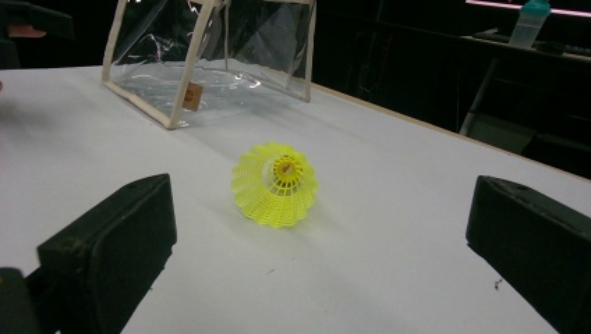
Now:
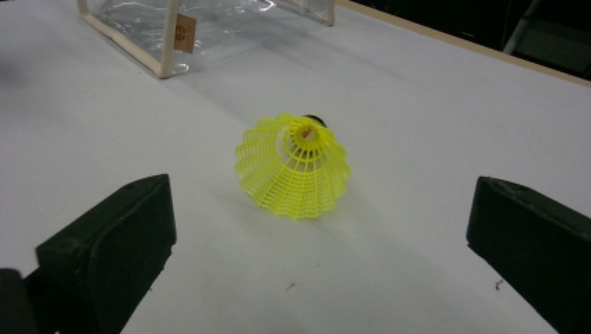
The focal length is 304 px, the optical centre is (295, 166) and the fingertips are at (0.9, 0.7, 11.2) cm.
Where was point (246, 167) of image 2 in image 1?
[239, 185]
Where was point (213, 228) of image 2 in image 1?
[209, 232]
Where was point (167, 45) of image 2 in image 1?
[178, 103]
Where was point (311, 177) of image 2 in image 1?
[288, 199]
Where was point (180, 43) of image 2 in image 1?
[187, 104]
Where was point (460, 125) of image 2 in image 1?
[410, 173]
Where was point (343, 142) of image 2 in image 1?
[315, 176]
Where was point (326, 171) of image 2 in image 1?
[301, 194]
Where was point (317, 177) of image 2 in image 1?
[293, 199]
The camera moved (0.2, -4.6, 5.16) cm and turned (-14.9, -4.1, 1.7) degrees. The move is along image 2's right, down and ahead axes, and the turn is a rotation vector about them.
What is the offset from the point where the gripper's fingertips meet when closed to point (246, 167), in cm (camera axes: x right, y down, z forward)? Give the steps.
Match in image 1: (239, 185)
Lens distortion: small
Without the rotation = (239, 185) rotated by (14.9, 4.1, -1.7) degrees = (260, 107)
Disparity in y = 107 - 167 = -60 px
Pixels from centre = 107 - 166 = -59 px
Depth = (focal length × move down - pixels from centre × move ahead) / disparity = (304 × (-4.6) - (-59) × 5.16) / (-60) = (-1398.4 - (-304.44)) / (-60) = -1093.96 / (-60) = 18.2 cm
Right of the camera = (x - centre x) × depth / focal length = (246 - 295) × 18.2 / 304 = -2.9 cm
Down from the camera = (y - centre y) × depth / focal length = (167 - 166) × 18.2 / 304 = 0.1 cm
From the fingertips = (right, down, depth) - fingertips = (-2.9, 0.1, 18.2) - (0.9, 0.7, 11.2) = (-3.8, -0.6, 7.0) cm
If I closed now, would that point be between the fingertips? no
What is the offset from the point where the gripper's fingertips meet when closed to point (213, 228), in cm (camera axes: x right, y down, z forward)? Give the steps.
Match in image 1: (209, 232)
Lens distortion: small
Without the rotation = (209, 232) rotated by (14.9, 4.1, -1.7) degrees = (235, 154)
Disparity in y = 154 - 228 = -74 px
Pixels from centre = 154 - 166 = -12 px
Depth = (focal length × move down - pixels from centre × move ahead) / disparity = (304 × (-4.6) - (-12) × 5.16) / (-74) = (-1398.4 - (-61.92)) / (-74) = -1336.48 / (-74) = 18.1 cm
Right of the camera = (x - centre x) × depth / focal length = (213 - 295) × 18.1 / 304 = -4.9 cm
Down from the camera = (y - centre y) × depth / focal length = (228 - 166) × 18.1 / 304 = 3.7 cm
From the fingertips = (right, down, depth) - fingertips = (-4.9, 3.7, 18.1) - (0.9, 0.7, 11.2) = (-5.8, 3.0, 6.9) cm
If I closed now, would that point be between the fingertips? no
